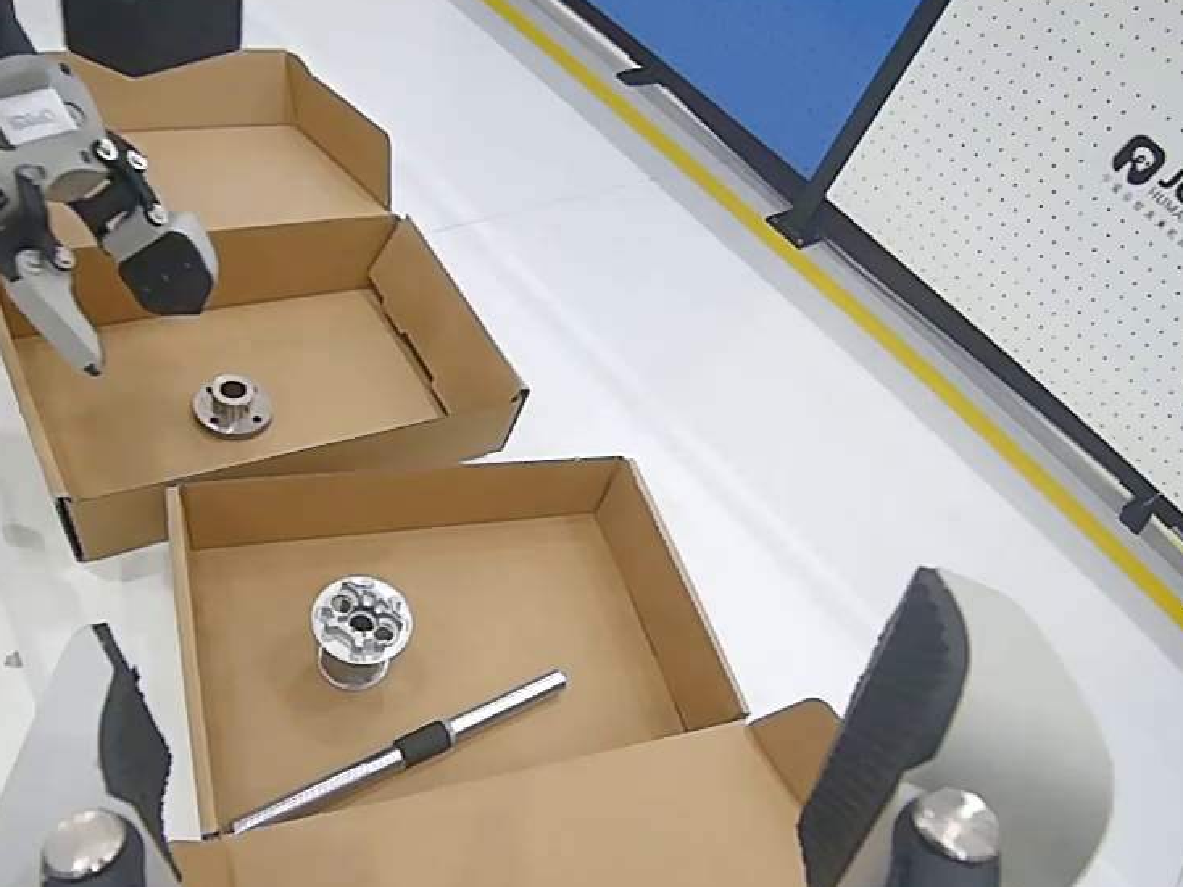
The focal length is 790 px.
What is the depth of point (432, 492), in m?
0.538
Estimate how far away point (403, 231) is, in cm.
62.0
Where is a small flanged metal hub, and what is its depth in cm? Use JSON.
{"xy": [356, 620], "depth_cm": 46.2}
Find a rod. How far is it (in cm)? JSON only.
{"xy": [421, 744], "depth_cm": 45.7}
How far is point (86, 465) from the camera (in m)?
0.498
